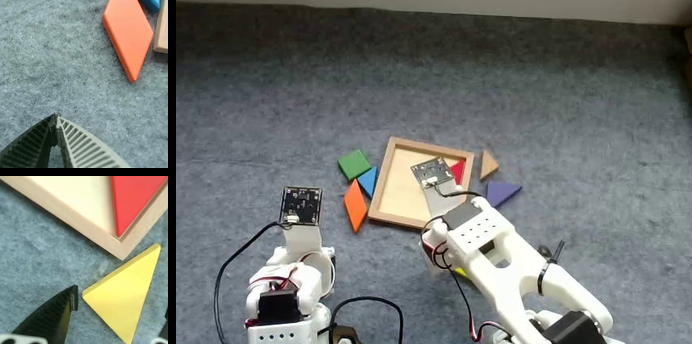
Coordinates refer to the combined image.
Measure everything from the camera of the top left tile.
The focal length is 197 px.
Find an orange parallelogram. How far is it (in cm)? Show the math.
Location: (127, 29)
Opposite edges: (110, 40), (148, 22)
Span in pixels = sqrt((148 - 110)^2 + (40 - 22)^2) = 42 px
Real span: about 2.6 cm
Depth = focal length * real span / span in pixels = 197 * 2.6 / 42 = 12.2 cm
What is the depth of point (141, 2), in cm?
13.7
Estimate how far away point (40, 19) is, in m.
0.141
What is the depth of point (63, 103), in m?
0.133
